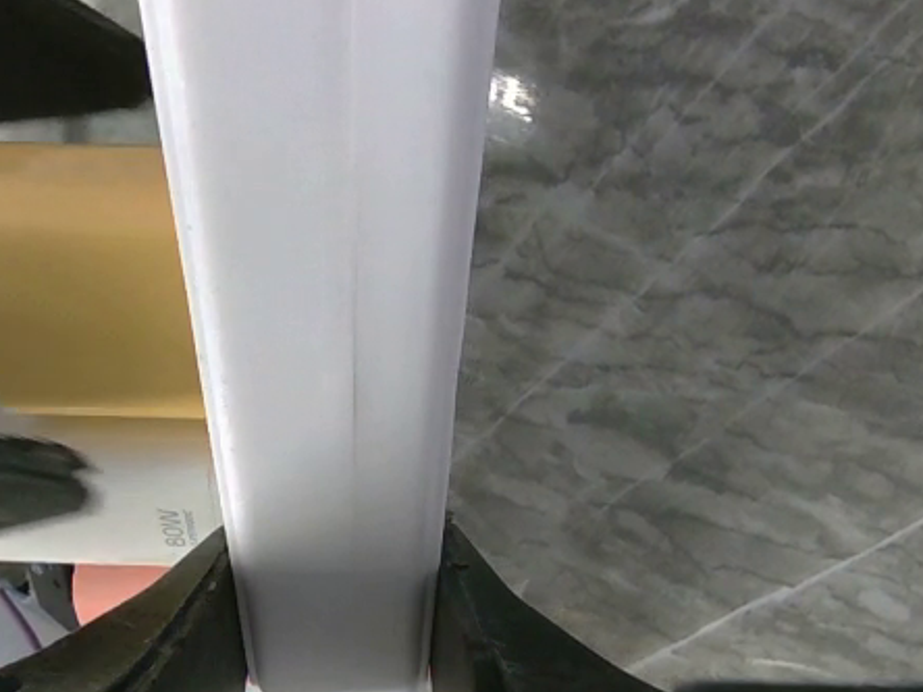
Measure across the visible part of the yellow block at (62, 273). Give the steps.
True span ≈ 4.2 cm
Edges: (42, 145), (85, 414)
Span in the image = √((85 - 42)² + (414 - 145)²) = 272 px
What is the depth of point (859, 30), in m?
0.134
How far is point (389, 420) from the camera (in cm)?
9.7
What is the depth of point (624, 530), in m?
0.214
